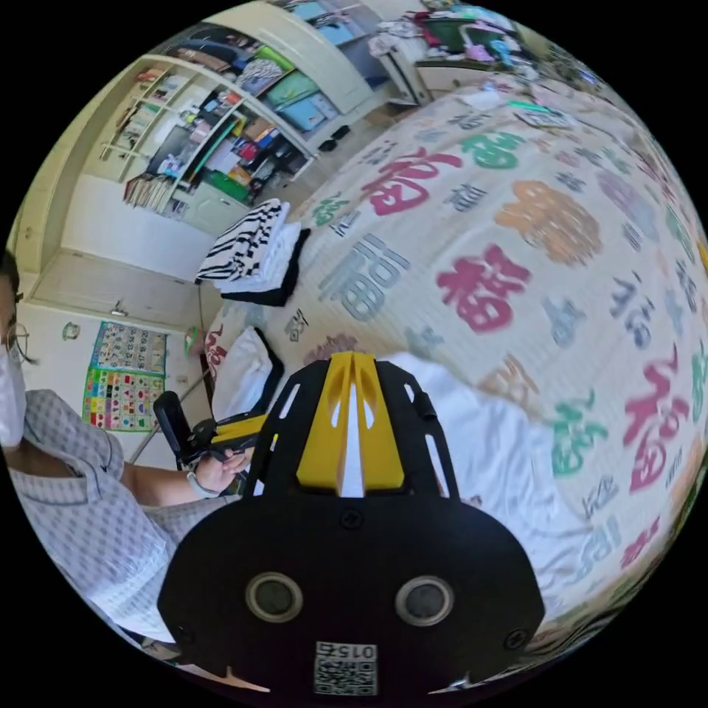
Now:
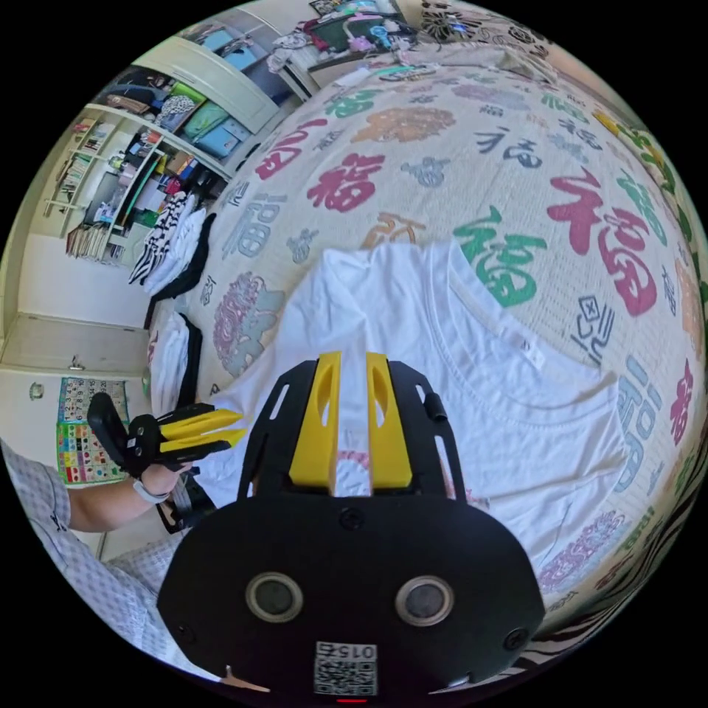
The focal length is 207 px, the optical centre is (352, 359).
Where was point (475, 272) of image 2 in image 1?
[552, 447]
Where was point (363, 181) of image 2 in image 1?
[502, 299]
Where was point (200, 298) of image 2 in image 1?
[284, 328]
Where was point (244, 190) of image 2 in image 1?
[352, 220]
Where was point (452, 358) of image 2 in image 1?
[507, 498]
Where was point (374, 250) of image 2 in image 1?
[492, 397]
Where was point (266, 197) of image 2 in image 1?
[382, 246]
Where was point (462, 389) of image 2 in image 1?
[503, 517]
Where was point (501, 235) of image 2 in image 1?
[583, 421]
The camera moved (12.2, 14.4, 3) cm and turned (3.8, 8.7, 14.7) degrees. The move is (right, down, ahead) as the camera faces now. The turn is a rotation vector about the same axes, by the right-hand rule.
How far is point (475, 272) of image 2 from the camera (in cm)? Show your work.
Match in image 1: (552, 447)
Lens distortion: too large to triangulate
Estimated depth: about 17.2 cm
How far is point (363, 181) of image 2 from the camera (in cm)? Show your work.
Match in image 1: (502, 299)
Lens distortion: too large to triangulate
Estimated depth: about 23.1 cm
